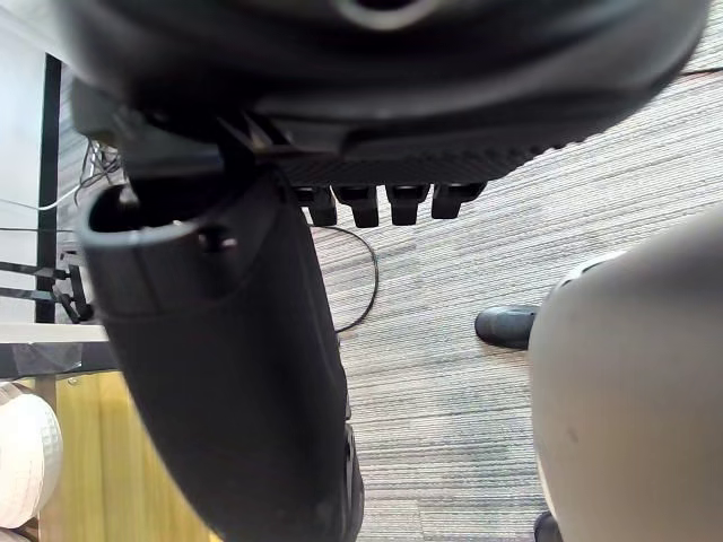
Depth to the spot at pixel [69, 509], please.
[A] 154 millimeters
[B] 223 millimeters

B

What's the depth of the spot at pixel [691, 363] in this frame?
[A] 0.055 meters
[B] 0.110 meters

B

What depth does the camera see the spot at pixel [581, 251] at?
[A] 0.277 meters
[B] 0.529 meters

B

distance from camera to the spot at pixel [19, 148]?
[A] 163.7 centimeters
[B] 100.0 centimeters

B

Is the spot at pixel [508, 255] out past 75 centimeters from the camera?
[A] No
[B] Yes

A

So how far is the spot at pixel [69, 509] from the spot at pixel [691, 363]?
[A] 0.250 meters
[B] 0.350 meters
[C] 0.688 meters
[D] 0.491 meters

B

